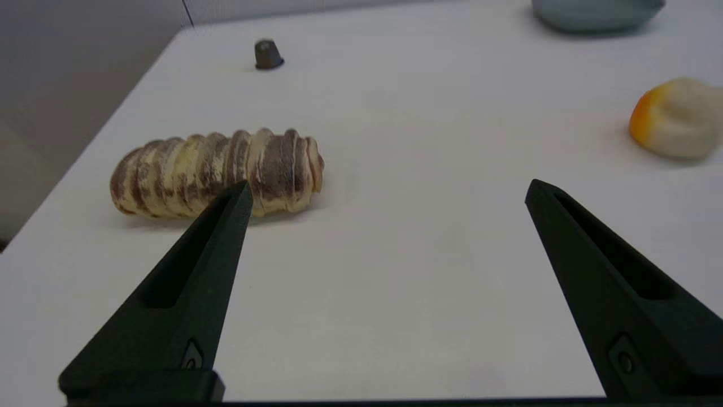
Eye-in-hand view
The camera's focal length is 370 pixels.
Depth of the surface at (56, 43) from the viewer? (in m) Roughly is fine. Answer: Around 0.57 metres.
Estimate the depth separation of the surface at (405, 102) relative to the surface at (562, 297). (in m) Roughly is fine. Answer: 0.15 metres.
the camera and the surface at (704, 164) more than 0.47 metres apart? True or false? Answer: false
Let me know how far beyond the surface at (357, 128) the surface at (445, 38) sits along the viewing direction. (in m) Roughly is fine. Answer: 0.12 metres, approximately.
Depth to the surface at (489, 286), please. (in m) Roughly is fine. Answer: It's about 0.21 metres away.
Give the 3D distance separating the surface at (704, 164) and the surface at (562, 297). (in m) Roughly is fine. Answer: That's roughly 0.17 metres.
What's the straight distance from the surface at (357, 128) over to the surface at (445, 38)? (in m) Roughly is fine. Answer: It comes to 0.21 metres.
